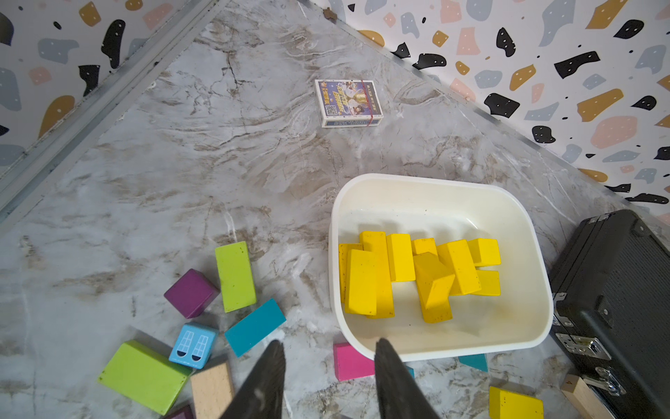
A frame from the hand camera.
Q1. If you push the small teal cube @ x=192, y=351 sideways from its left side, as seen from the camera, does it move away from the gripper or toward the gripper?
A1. Toward the gripper.

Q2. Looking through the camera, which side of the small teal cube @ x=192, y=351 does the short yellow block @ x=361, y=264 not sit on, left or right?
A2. Left.

